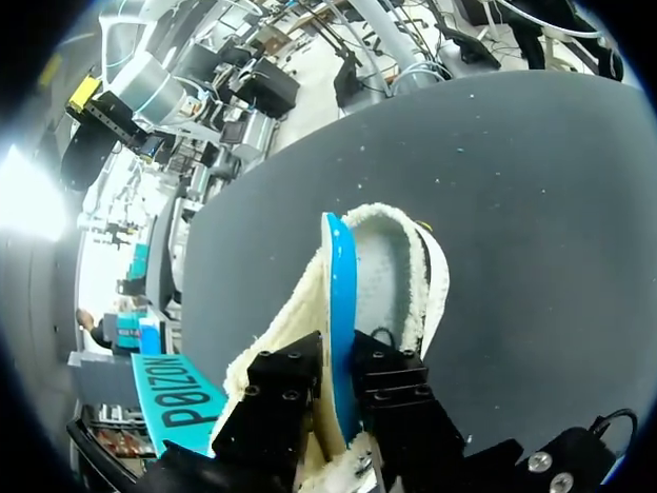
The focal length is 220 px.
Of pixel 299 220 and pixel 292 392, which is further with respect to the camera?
pixel 299 220

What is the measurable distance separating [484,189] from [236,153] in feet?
6.520

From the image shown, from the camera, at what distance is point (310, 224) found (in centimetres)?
22.8

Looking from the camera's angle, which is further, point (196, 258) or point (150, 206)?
point (150, 206)

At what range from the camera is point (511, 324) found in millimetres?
99

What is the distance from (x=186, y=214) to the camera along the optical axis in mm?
1110

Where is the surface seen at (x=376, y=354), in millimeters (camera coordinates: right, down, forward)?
(20, 46, 86)

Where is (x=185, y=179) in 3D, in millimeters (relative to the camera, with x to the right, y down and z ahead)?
(-2041, -970, 2608)

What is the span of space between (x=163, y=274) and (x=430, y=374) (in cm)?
121.6

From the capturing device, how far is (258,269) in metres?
0.273

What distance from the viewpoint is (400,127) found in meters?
0.182

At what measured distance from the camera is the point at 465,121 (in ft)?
0.463

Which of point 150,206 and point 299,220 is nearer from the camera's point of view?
point 299,220

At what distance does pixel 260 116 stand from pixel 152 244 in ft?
4.962

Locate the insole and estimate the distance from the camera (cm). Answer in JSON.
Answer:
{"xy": [339, 301], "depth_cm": 9.7}

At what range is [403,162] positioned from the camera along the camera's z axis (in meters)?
0.174

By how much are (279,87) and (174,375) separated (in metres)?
2.220

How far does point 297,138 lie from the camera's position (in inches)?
63.80
